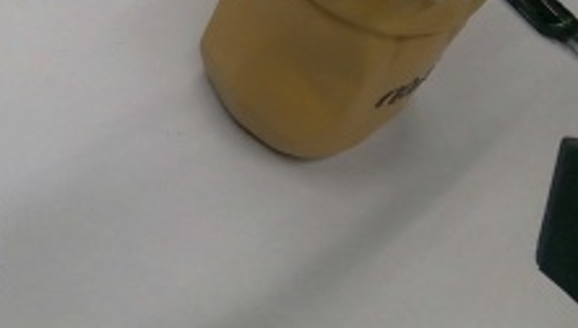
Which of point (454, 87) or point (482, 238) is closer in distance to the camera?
point (482, 238)

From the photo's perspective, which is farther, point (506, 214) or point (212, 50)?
point (506, 214)

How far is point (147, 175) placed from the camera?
6.97 inches

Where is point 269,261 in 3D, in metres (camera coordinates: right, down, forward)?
(-0.006, 0.030, 0.174)

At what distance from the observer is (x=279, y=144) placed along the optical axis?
0.611 feet

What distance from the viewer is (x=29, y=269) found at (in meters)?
0.15

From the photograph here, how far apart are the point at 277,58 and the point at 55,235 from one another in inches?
3.26

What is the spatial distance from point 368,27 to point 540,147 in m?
0.12

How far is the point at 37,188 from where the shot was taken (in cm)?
16.4

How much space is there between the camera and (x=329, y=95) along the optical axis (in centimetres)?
16.7

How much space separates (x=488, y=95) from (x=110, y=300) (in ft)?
0.57

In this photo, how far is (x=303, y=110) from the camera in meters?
0.17

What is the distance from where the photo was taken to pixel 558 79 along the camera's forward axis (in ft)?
0.86

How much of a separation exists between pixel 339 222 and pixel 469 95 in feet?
0.30

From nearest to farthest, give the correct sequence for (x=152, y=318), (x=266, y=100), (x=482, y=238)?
(x=152, y=318) < (x=266, y=100) < (x=482, y=238)

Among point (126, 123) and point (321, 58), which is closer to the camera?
point (321, 58)

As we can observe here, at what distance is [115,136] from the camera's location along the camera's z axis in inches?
7.15

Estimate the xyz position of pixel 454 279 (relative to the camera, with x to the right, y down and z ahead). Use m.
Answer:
(0.053, 0.037, 0.190)

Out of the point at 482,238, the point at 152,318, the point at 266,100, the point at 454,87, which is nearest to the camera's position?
the point at 152,318

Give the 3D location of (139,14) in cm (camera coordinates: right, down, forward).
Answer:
(-5.8, -5.8, 21.4)

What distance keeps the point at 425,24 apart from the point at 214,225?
84 mm

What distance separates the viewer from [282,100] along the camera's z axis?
174mm
